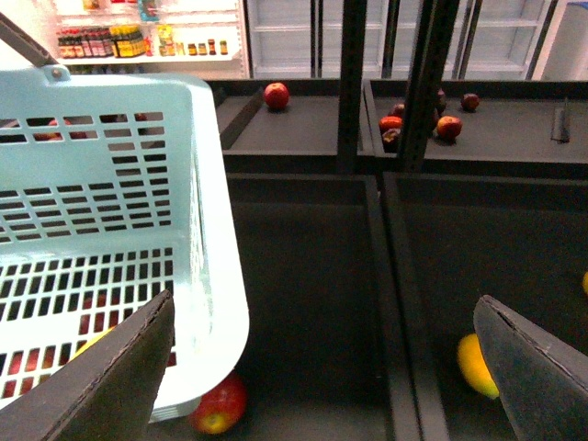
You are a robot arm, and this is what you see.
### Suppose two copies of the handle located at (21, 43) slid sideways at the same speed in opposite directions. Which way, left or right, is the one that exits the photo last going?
right

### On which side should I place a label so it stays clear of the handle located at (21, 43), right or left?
right

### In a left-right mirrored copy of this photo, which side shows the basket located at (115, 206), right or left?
right

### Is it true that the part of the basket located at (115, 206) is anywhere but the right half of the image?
yes

